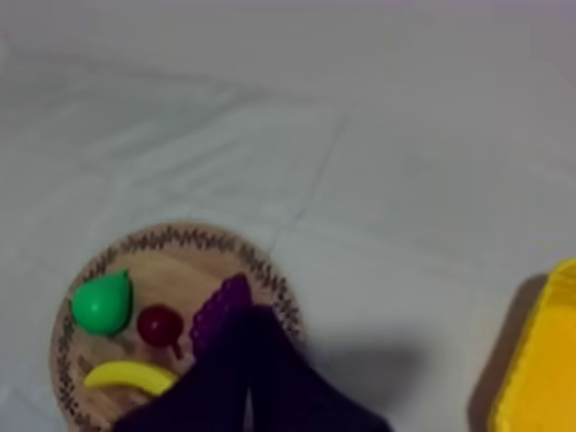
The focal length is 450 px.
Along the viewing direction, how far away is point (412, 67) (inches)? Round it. About 21 in.
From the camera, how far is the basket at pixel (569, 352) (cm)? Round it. Looks like 42 cm.
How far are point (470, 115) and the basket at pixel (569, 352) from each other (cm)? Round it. Approximately 32 cm.
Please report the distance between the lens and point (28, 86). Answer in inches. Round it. Depth: 29 in.
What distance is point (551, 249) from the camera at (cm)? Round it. Somewhere near 48 cm.
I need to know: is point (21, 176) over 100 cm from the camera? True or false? false
